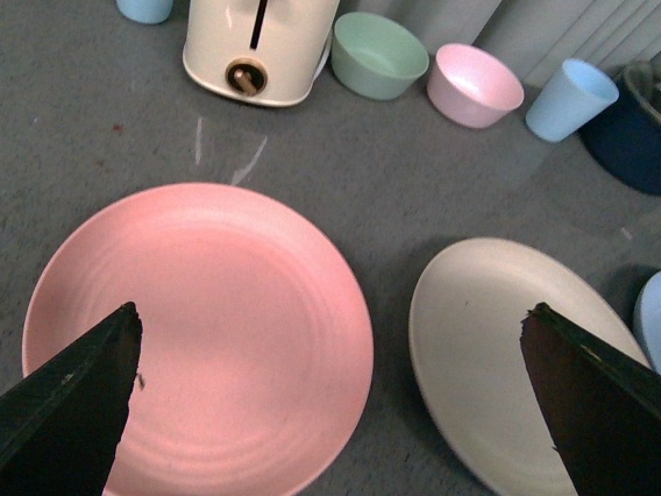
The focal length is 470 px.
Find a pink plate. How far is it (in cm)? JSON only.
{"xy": [258, 351], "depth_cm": 32.5}
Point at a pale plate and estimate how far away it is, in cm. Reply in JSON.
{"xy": [476, 291], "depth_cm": 40.4}
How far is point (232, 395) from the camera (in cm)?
30.0
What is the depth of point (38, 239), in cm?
33.2
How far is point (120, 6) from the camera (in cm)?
50.5
